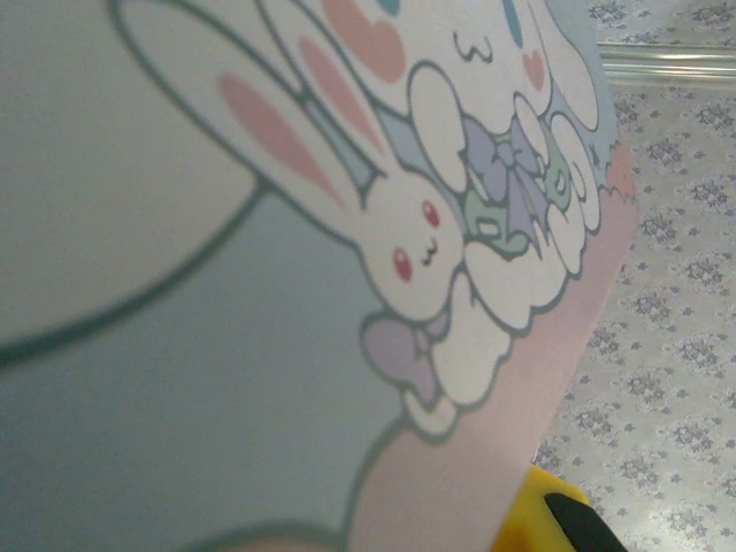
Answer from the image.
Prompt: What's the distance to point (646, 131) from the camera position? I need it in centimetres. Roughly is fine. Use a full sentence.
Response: Looking through the camera, point (646, 131) is about 67 centimetres away.

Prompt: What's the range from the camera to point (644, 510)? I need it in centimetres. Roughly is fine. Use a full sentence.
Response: Along the camera's viewing axis, point (644, 510) is 62 centimetres out.

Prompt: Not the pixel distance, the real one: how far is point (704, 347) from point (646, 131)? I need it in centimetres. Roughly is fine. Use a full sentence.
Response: Point (704, 347) and point (646, 131) are 33 centimetres apart.

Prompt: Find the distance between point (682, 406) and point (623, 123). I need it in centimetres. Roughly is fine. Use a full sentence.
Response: From point (682, 406) to point (623, 123) it is 42 centimetres.

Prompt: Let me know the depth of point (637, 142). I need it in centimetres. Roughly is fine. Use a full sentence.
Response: Relative to the camera, point (637, 142) sits at a depth of 67 centimetres.

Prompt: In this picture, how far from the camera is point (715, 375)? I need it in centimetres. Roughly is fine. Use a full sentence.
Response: The camera is separated from point (715, 375) by 62 centimetres.

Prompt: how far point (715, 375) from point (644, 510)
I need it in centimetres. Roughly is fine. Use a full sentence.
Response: Point (644, 510) lies at a distance from point (715, 375) of about 21 centimetres.

